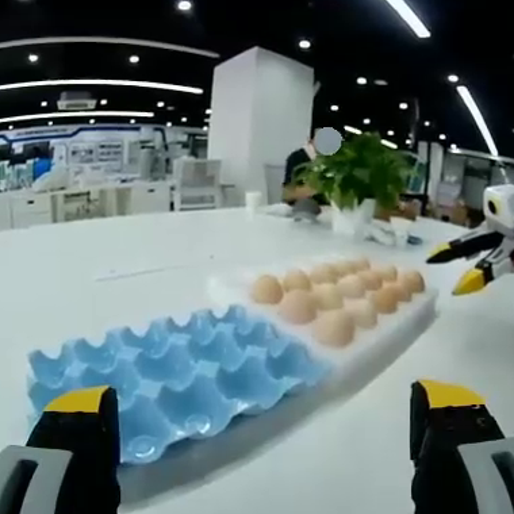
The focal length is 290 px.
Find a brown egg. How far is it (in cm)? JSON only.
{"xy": [296, 309], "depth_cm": 30.3}
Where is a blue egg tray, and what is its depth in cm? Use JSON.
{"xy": [200, 372], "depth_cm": 20.2}
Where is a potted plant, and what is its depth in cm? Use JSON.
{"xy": [363, 179], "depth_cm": 75.4}
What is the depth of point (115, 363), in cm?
20.3
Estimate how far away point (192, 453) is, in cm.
16.5
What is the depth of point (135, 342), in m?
0.246
